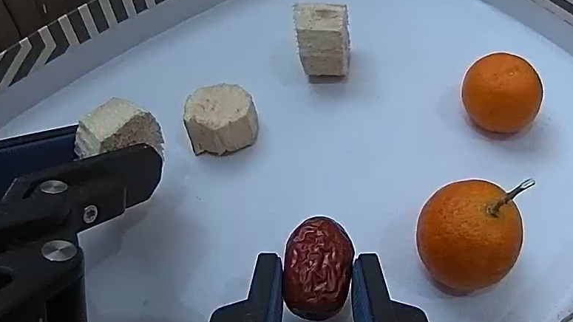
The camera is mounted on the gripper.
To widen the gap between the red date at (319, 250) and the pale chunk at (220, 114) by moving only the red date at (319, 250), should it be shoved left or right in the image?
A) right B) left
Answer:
A) right
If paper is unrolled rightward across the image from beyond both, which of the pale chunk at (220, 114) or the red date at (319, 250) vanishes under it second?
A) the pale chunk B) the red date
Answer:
B) the red date
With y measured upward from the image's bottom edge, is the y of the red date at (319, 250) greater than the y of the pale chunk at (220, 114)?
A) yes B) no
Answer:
B) no
